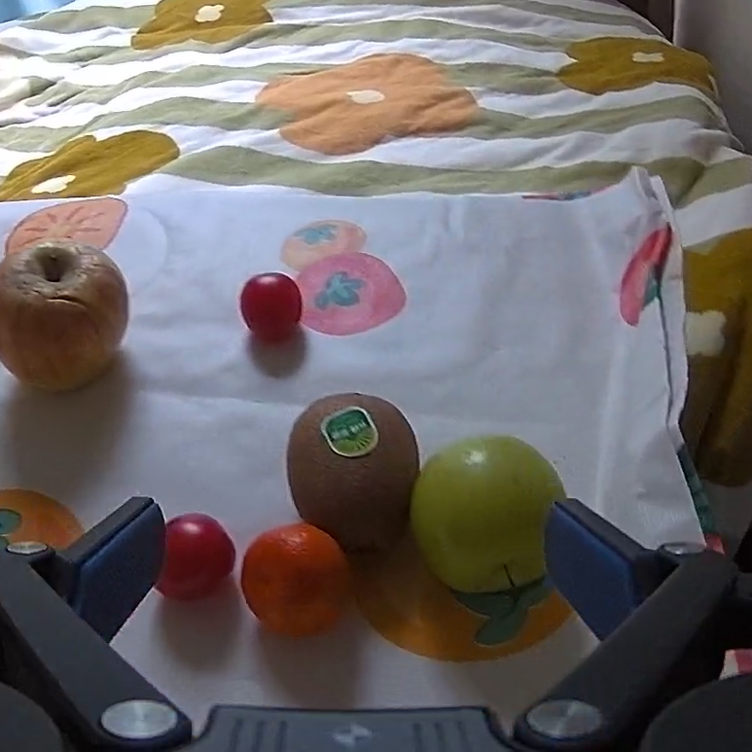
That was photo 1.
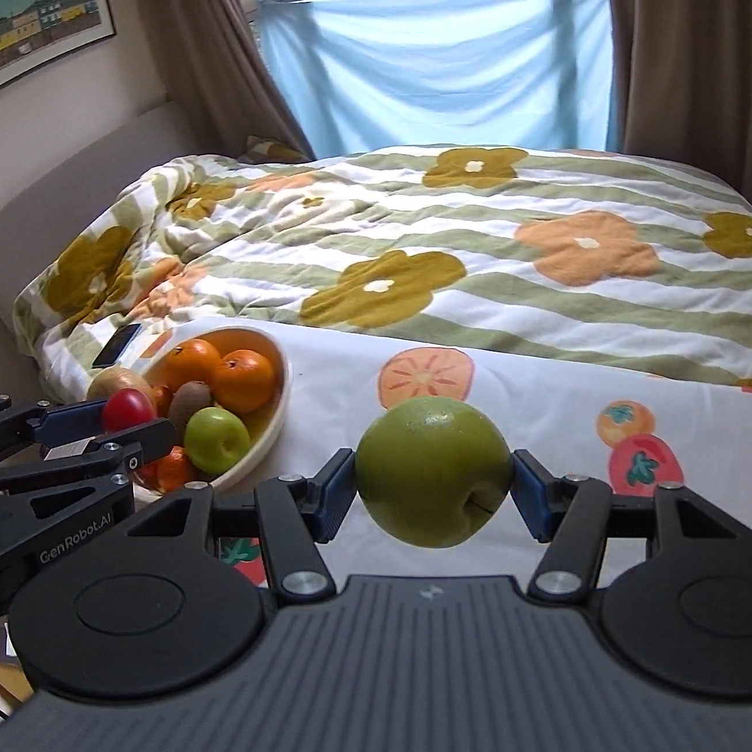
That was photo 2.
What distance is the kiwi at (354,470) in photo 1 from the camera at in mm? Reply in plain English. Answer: Its depth is about 250 millimeters.
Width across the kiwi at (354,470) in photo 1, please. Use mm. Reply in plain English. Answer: Close to 48 millimeters.
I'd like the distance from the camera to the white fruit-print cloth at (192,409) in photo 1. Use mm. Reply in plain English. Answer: I'd say 320 millimeters.
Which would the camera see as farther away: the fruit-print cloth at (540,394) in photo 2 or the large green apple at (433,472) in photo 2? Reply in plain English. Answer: Farther: the fruit-print cloth
